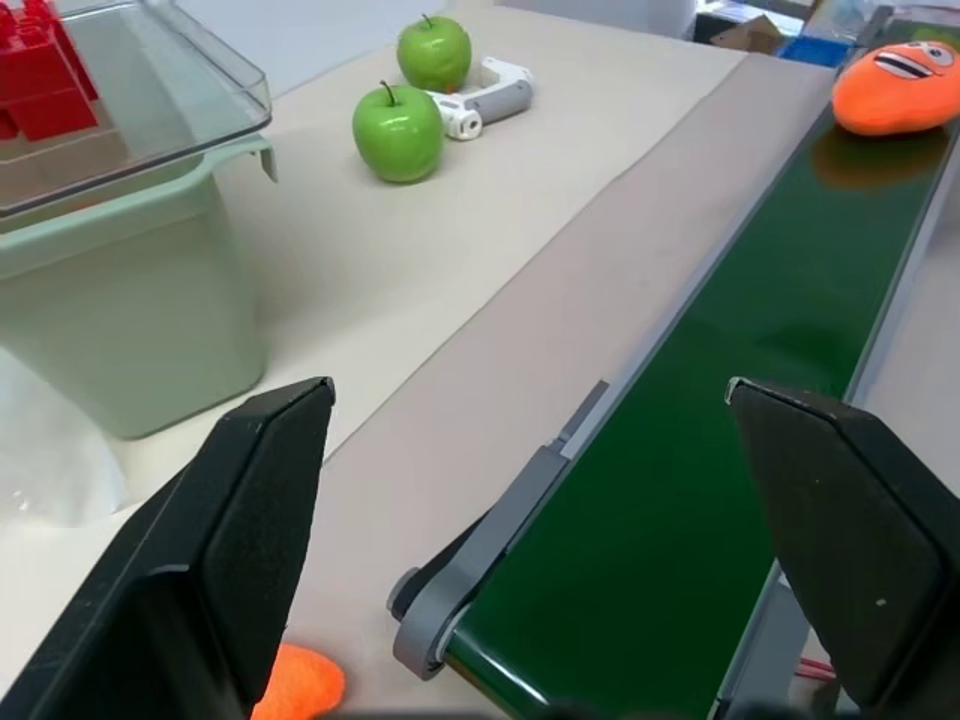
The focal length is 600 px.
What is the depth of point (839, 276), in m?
0.28
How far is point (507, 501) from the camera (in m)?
0.22
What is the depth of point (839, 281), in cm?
28.2
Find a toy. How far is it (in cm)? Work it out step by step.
Pixel: (902, 89)
Opposite edges: (891, 46), (901, 132)
Apparent size = sqrt((901 - 891)^2 + (132 - 46)^2) = 87 px
Physical size ≈ 5.6 cm
Depth = focal length * physical size / apparent size = 600 * 5.6 / 87 = 38.6 cm
